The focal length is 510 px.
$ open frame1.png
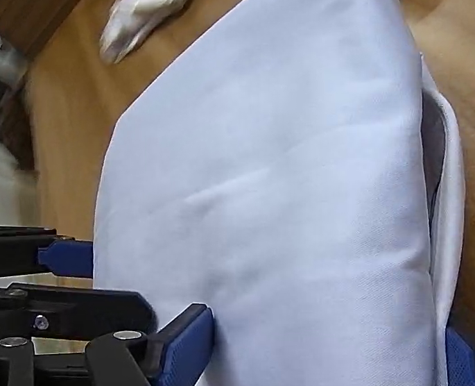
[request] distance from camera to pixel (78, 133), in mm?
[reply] 513 mm.
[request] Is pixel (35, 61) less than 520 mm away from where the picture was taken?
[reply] No.
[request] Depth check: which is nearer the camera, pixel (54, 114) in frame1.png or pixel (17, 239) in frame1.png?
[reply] Pixel (17, 239) in frame1.png.
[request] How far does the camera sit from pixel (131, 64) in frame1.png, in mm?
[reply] 504 mm.
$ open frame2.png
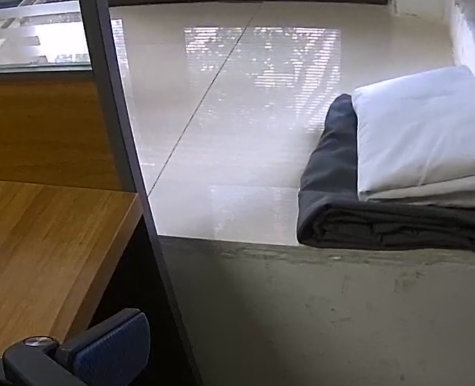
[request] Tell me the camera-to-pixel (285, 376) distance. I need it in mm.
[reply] 762 mm.
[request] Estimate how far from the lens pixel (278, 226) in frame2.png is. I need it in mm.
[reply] 626 mm.
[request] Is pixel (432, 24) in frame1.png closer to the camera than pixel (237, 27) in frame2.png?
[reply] Yes.
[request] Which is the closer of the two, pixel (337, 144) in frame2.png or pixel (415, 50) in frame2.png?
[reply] Pixel (337, 144) in frame2.png.
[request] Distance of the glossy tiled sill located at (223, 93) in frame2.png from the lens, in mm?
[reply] 901 mm.
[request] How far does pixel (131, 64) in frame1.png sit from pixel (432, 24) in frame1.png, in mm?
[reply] 324 mm.
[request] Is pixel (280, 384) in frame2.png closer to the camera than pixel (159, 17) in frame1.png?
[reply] No.
